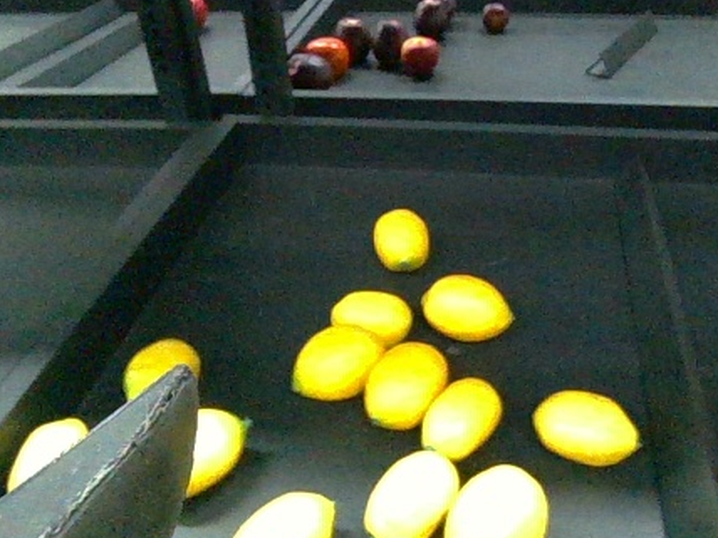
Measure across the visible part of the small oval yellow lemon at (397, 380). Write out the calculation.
Actual size ~ 6.1 cm
Opposite edges: (376, 365), (431, 404)
Size in pixels = sqrt((431 - 376)**2 + (404 - 365)**2) = 67 px
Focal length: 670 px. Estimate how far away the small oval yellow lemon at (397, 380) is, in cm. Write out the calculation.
Depth = focal length * actual size / size in pixels = 670 * 6.1 / 67 = 61.0 cm
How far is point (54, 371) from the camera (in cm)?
59.0
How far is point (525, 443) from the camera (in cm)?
58.1
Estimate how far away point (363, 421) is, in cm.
60.4
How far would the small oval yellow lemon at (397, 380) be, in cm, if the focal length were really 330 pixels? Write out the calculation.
Depth = focal length * actual size / size in pixels = 330 * 6.1 / 67 = 30.0 cm
